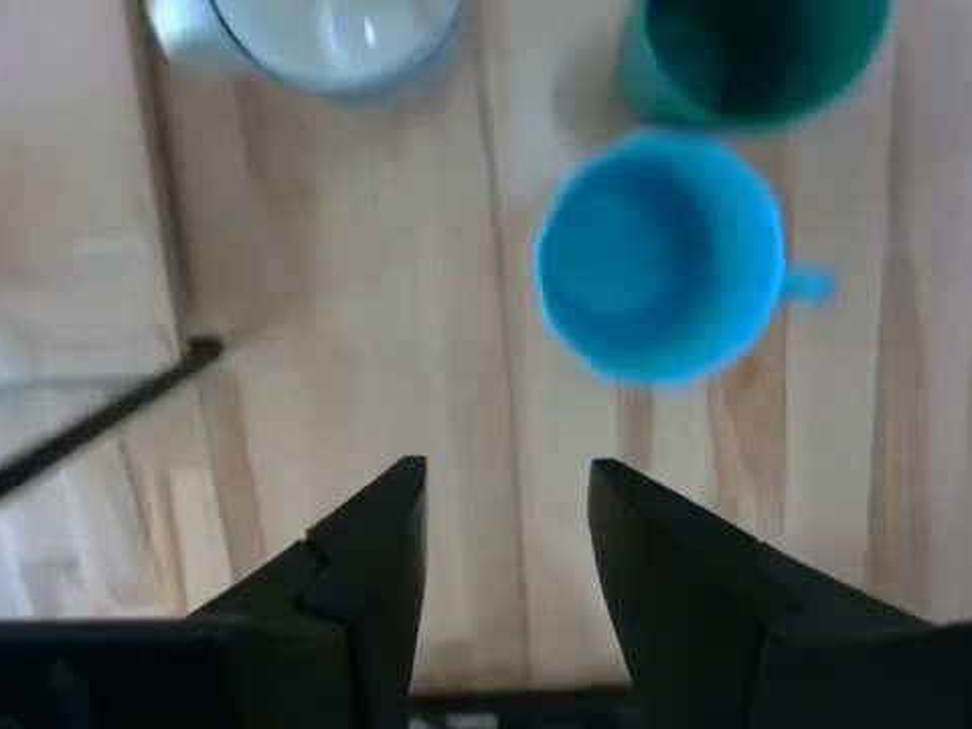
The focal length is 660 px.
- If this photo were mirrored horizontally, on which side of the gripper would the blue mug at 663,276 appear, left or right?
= left
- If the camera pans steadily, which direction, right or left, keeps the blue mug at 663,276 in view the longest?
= right
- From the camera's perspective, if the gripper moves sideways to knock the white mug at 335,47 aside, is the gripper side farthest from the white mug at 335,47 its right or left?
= right
